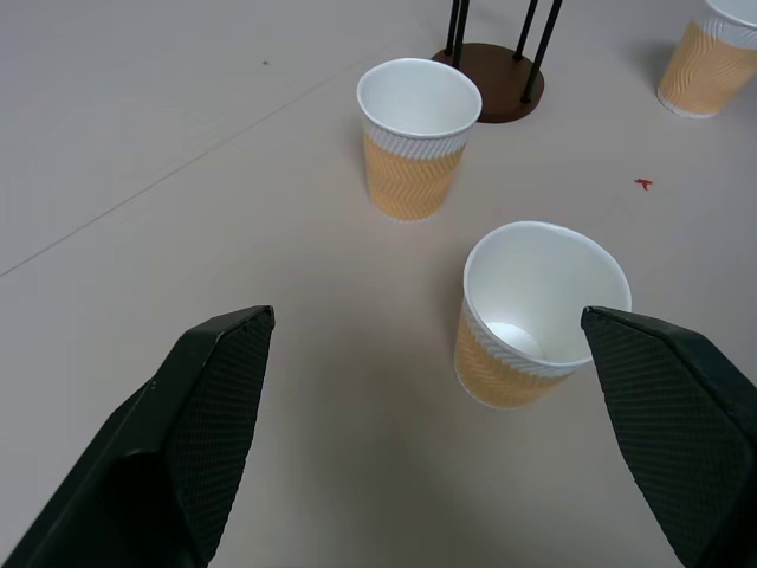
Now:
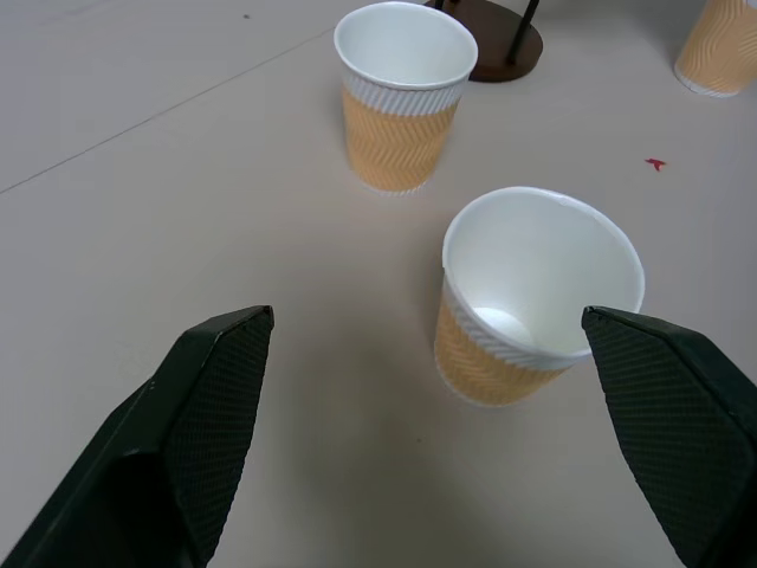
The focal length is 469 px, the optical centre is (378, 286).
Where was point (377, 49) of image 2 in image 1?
[391, 97]
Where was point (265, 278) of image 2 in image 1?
[301, 304]
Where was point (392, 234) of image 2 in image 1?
[410, 259]
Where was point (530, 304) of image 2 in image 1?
[536, 319]
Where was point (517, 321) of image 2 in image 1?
[527, 335]
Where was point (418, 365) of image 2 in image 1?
[440, 375]
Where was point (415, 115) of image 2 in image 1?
[429, 157]
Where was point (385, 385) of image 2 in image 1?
[413, 394]
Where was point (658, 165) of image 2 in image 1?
[646, 184]
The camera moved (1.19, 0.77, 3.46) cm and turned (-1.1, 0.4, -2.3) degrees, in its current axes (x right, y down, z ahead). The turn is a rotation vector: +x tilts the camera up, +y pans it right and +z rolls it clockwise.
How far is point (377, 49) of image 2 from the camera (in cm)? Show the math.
Match in image 1: (391, 97)
Lens distortion: small
Corrected for the turn = (391, 97) rotated by (1.1, -0.4, 2.3) degrees = (396, 87)
Disparity in y = 87 - 49 = 38 px
Pixels from centre = 87 - 286 = -199 px
Depth = (focal length * move down - pixels from centre * move ahead) / disparity = (469 * 0.77 - (-199) * 3.46) / 38 = (361.13 - (-688.54)) / 38 = 1049.67 / 38 = 27.6 cm
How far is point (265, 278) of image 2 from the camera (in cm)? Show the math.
Match in image 1: (301, 304)
Lens distortion: small
Corrected for the turn = (301, 304) rotated by (1.1, -0.4, 2.3) degrees = (297, 292)
Disparity in x = 297 - 265 = 32 px
Pixels from centre = 297 - 378 = -81 px
Depth = (focal length * move right - pixels from centre * move ahead) / disparity = (469 * 1.19 - (-81) * 3.46) / 32 = (558.11 - (-280.26)) / 32 = 838.37 / 32 = 26.2 cm
